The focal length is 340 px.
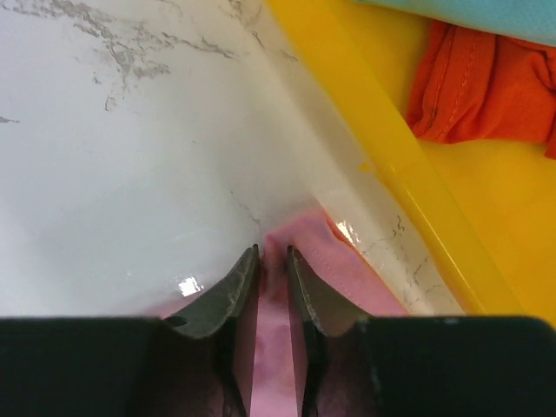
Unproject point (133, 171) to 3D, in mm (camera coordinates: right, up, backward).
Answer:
(-64, 17, -151)

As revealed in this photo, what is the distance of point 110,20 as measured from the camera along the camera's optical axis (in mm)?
144

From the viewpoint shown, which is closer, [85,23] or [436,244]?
[436,244]

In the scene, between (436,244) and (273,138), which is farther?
(273,138)

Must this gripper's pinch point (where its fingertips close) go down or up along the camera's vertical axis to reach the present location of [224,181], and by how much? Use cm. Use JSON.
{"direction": "up", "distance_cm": 3.3}

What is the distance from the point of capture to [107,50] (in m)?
0.15

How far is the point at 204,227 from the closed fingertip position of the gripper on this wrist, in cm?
3.3

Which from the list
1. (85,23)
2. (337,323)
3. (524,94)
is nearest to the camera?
(337,323)

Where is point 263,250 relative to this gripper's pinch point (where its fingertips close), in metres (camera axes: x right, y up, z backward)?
(-0.004, 0.002, -0.004)

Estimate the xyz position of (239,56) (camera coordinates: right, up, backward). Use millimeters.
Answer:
(-16, 65, -145)

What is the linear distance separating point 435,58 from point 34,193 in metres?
0.18

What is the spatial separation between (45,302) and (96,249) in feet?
0.12

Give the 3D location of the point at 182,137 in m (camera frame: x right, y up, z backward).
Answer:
(-0.041, 0.031, -0.149)

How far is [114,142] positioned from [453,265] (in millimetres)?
140

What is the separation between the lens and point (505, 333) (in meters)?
0.03

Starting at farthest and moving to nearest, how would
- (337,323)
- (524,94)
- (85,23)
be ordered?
(85,23)
(524,94)
(337,323)

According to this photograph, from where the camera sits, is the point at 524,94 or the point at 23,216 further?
the point at 23,216

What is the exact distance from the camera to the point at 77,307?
0.16m

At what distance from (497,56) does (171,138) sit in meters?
0.13

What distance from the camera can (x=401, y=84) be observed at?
141mm

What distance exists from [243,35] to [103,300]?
135mm

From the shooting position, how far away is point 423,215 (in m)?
0.09

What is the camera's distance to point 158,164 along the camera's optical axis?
150mm

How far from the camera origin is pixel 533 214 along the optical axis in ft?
0.49

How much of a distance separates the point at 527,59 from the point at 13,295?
23.6 centimetres

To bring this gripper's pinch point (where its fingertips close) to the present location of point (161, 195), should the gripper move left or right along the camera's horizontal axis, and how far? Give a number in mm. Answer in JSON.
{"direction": "left", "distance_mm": 50}

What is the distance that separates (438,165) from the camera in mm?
146
